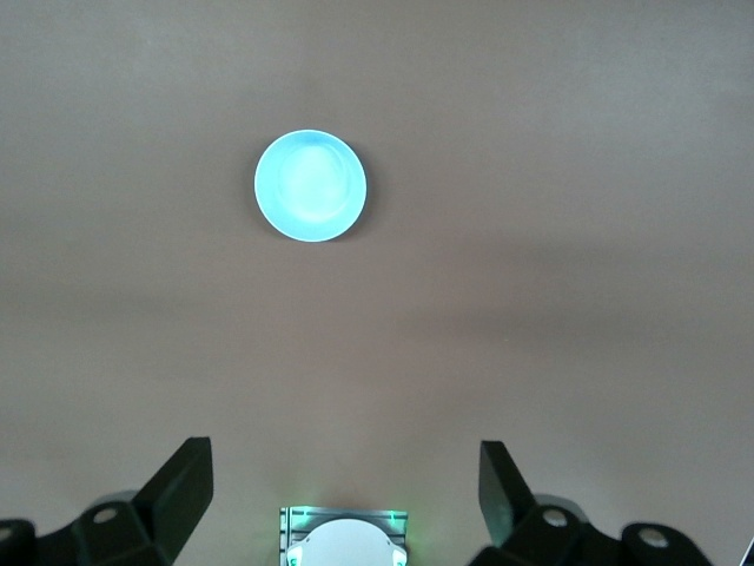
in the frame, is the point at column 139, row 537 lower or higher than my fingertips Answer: Lower.
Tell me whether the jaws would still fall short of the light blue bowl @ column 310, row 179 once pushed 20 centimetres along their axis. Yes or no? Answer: Yes.
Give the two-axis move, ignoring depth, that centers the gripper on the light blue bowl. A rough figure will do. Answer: Left 7 centimetres, up 14 centimetres.
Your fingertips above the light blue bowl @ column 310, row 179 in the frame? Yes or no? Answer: No.
